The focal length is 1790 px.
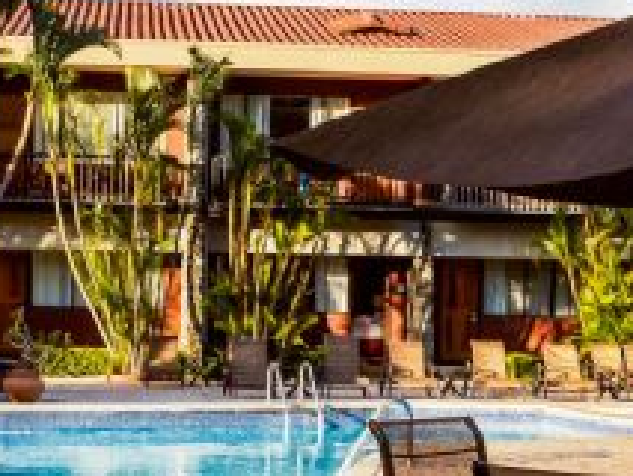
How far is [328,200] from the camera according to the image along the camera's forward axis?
28.6m

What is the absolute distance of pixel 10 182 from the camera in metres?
30.0

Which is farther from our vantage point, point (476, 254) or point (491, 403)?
point (476, 254)

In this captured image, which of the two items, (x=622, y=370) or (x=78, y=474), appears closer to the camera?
(x=78, y=474)

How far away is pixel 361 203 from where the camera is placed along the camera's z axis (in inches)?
1194

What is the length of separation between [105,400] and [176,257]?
9.03 m

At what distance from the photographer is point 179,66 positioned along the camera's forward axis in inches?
1185

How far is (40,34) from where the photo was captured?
25307 millimetres

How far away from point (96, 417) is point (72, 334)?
40.0 ft

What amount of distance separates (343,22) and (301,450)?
1687 centimetres

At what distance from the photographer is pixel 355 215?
99.9 ft

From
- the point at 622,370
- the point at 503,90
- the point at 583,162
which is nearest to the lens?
the point at 583,162

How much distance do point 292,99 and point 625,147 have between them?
2752 centimetres

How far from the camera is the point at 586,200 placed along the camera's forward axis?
6261mm

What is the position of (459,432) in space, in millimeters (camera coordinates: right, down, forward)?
(437, 597, 5456)

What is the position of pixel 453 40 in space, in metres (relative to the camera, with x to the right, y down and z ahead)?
(2.56, -3.70, 33.60)

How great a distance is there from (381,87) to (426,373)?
9.41 meters

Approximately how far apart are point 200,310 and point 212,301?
1615 millimetres

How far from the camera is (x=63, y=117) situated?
87.8 feet

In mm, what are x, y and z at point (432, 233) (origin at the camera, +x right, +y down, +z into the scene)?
(2009, -75, 30963)

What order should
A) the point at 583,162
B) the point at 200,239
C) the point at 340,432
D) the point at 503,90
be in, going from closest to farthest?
the point at 583,162 < the point at 503,90 < the point at 340,432 < the point at 200,239

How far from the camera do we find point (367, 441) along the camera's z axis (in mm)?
15480
